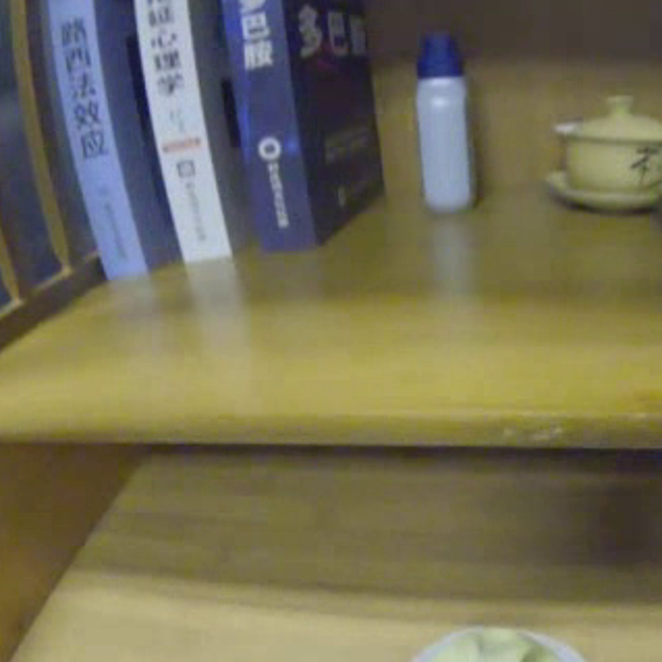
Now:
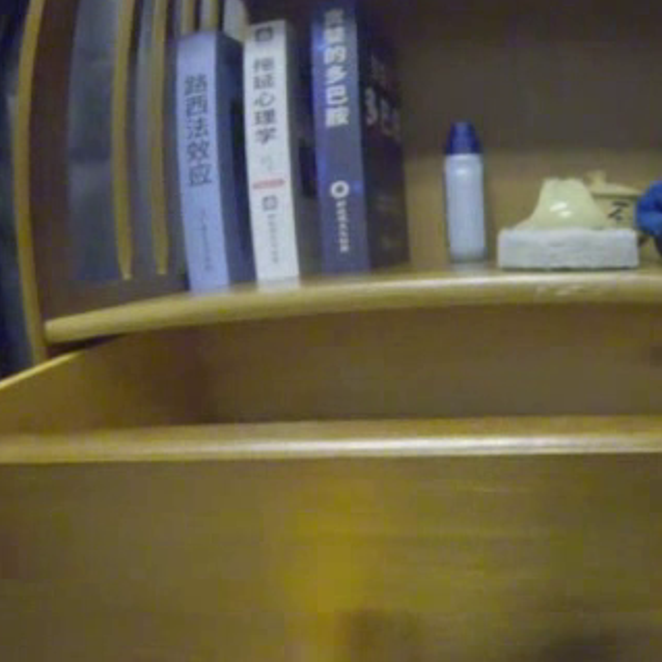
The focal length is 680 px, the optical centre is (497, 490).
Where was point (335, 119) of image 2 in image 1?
[256, 58]
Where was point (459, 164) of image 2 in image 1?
[435, 92]
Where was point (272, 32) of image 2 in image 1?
out of view
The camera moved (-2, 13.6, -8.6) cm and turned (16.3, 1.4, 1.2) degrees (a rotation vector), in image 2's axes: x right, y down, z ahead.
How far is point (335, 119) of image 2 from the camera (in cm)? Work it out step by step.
In image 1: (256, 58)
Lens distortion: too large to triangulate
Depth by eye: about 41.1 cm
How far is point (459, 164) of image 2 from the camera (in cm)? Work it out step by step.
In image 1: (435, 92)
Lens distortion: too large to triangulate
Depth by eye: about 48.2 cm
